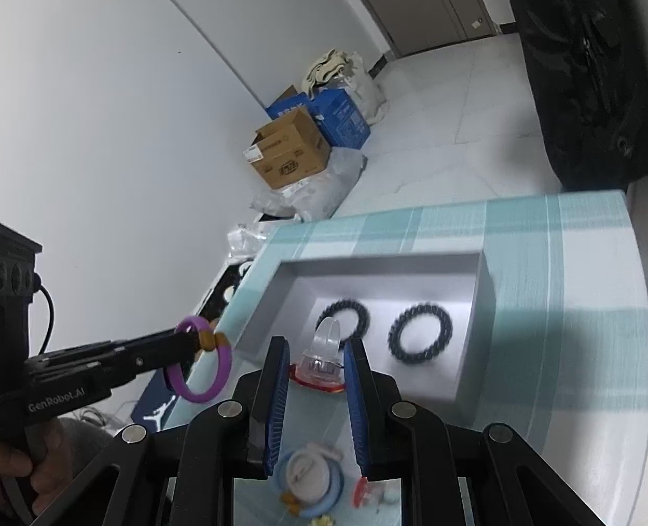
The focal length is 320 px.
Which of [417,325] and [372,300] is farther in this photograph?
[372,300]

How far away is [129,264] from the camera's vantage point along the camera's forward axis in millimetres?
942

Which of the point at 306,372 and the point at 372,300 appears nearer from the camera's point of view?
the point at 306,372

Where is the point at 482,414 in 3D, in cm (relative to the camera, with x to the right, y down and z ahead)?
(10.2, 9.7, 17.1)

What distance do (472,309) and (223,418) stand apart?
0.453ft

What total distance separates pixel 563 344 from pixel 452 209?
177 mm

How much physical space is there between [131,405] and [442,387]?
1124 mm

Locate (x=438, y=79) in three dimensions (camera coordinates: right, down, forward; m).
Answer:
(0.645, -1.032, 1.501)

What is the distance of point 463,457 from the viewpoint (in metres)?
0.063

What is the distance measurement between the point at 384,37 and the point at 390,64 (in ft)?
0.765

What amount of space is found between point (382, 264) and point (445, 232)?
0.311 ft

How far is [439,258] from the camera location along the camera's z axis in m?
0.202

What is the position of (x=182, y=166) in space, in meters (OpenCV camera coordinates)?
(-0.521, -0.359, 1.062)

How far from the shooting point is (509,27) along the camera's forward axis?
1.449 metres

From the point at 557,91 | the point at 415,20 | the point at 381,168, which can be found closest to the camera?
the point at 557,91

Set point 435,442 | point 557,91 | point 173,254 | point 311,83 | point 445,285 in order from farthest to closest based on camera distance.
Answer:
point 311,83 > point 173,254 > point 557,91 > point 445,285 > point 435,442

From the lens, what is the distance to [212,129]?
1.138 m

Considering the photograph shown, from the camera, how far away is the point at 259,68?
1278mm

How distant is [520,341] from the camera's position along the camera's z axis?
18.5 centimetres

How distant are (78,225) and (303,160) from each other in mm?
838

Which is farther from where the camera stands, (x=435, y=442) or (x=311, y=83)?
(x=311, y=83)

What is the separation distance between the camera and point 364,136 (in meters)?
1.414

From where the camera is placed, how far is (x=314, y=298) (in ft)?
1.054
